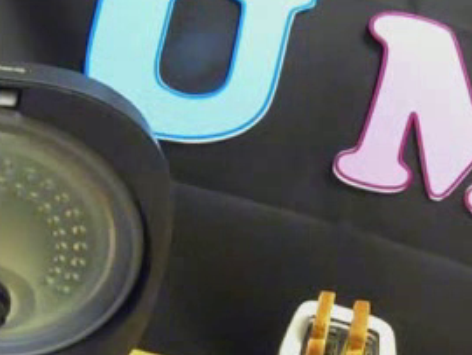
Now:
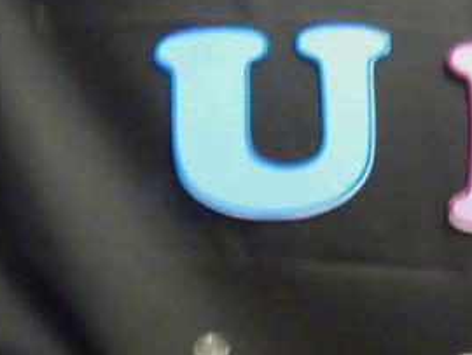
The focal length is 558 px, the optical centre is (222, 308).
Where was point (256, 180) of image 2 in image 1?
[153, 103]
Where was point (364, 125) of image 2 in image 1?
[270, 69]
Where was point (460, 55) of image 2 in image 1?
[383, 22]
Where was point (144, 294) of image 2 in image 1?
hidden
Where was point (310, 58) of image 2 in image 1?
out of view
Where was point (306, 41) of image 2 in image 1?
out of view
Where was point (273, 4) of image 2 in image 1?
out of view
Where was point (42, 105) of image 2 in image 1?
out of view
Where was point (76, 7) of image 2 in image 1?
out of view
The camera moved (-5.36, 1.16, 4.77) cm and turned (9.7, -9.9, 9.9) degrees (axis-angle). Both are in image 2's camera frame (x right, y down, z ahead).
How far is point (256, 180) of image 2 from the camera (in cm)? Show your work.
Same point in image 1: (153, 103)
Lens distortion: too large to triangulate
Depth by eye ≈ 72.4 cm
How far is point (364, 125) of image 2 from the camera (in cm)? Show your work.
Same point in image 1: (270, 69)
Lens distortion: too large to triangulate
Depth by eye ≈ 68.4 cm
